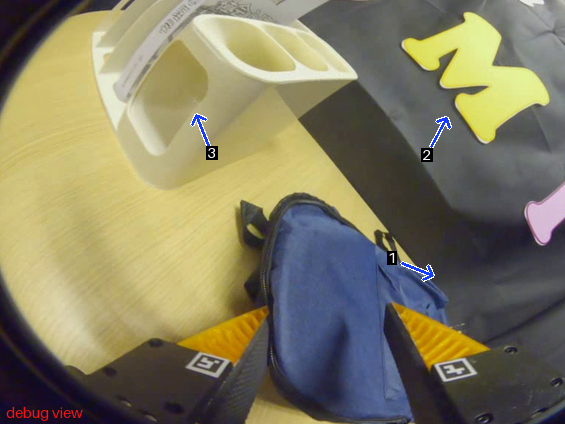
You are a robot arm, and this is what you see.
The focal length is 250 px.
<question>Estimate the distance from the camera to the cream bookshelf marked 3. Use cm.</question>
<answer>15.0 centimeters</answer>
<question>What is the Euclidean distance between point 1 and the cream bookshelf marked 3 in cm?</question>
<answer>76.4 centimeters</answer>
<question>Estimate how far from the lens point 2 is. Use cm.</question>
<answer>44.9 centimeters</answer>
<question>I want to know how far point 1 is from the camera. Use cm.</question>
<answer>62.9 centimeters</answer>
